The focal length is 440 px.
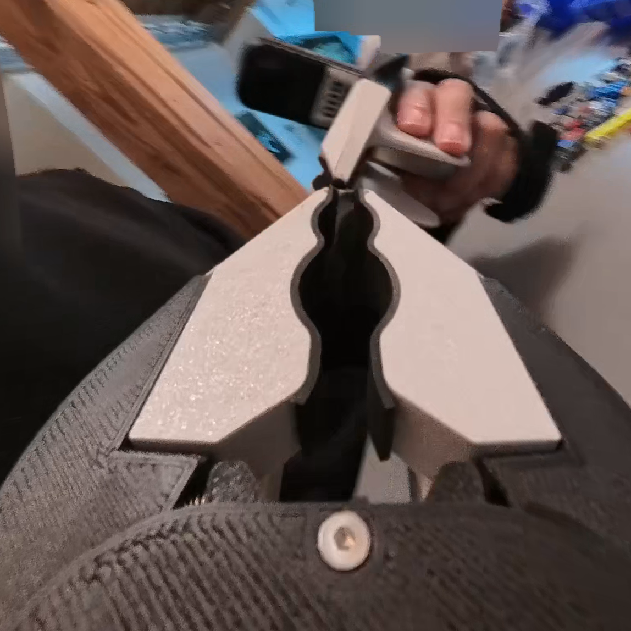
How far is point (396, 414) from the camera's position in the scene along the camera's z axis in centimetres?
7.3

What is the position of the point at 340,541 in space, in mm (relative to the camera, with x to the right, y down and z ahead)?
(3, 26, 59)

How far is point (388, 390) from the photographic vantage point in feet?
0.242

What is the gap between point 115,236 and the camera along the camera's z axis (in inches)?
13.12

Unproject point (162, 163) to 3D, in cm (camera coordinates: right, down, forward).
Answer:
(-32.4, -32.7, 91.2)

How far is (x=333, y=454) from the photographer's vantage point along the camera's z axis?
279 millimetres

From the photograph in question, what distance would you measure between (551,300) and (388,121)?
5.17 inches

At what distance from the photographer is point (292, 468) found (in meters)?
0.266

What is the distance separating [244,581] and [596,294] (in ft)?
0.699

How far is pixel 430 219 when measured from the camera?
7.93 inches

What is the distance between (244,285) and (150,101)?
908 millimetres

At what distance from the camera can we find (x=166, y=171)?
36.23 inches

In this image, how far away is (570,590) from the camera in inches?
1.99

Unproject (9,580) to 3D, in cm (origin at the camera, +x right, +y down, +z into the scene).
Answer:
(-3.4, 2.8, 5.9)

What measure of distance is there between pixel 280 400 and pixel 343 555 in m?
0.022

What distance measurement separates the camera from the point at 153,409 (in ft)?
0.240
